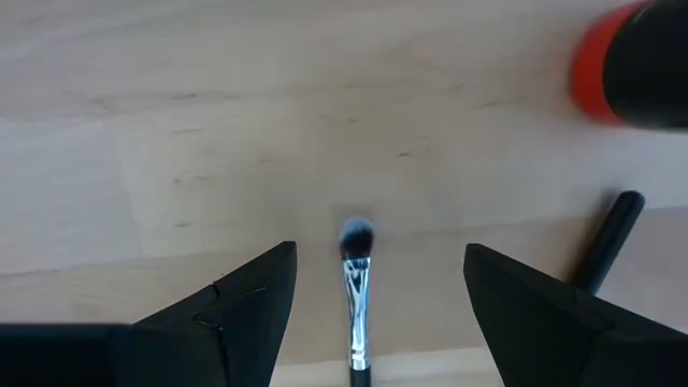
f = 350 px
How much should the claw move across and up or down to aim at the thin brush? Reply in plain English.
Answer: The horizontal and vertical correction to target the thin brush is 7 mm to the left and 7 mm up.
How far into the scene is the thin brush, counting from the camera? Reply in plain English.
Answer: The depth at the thin brush is 111 mm.
